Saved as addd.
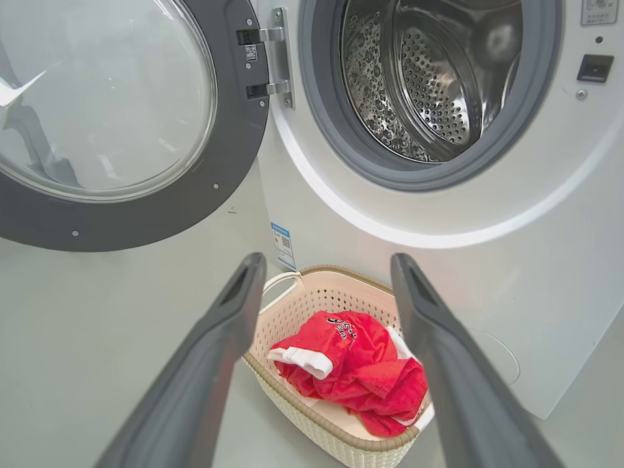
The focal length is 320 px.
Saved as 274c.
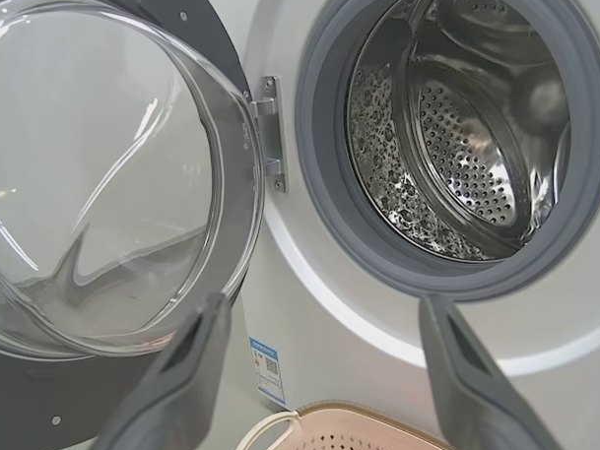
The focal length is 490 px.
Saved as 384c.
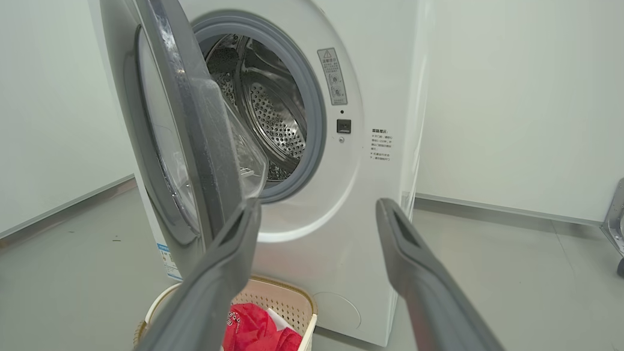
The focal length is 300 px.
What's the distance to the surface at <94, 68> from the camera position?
115.6 centimetres
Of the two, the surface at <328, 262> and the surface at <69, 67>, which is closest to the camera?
The surface at <328, 262>
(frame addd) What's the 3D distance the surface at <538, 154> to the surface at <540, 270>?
13.3 centimetres
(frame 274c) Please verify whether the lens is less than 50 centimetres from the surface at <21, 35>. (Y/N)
Y
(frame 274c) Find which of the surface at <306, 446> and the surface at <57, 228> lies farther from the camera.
The surface at <306, 446>
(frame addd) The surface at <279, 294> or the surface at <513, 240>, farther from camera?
The surface at <279, 294>
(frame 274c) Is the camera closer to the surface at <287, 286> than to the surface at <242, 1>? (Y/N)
N
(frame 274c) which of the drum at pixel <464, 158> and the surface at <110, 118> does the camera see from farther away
The drum at pixel <464, 158>
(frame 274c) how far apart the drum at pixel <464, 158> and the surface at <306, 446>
39.7 centimetres
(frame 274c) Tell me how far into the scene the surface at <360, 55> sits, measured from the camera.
51.5 centimetres
